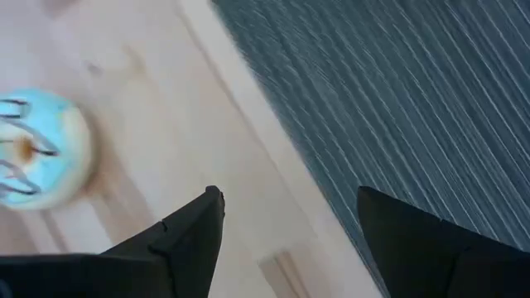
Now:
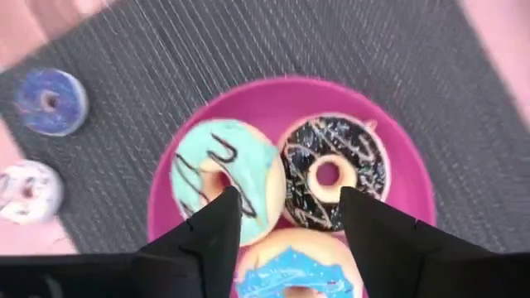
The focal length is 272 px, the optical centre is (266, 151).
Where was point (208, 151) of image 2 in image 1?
out of view
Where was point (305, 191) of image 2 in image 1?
out of view
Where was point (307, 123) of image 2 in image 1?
out of view
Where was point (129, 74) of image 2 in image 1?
out of view
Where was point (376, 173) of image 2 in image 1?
out of view
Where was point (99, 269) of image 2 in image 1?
on the gripper
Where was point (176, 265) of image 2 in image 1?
on the gripper
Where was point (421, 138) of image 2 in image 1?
out of view
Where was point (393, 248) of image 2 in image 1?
on the gripper
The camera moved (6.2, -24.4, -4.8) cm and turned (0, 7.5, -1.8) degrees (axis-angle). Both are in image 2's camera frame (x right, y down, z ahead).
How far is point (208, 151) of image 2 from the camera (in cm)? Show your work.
Same point in image 1: out of view, so can't triangulate
Depth ≈ 16.1 cm
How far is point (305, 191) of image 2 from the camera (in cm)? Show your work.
Same point in image 1: out of view, so can't triangulate
Depth ≈ 17.4 cm
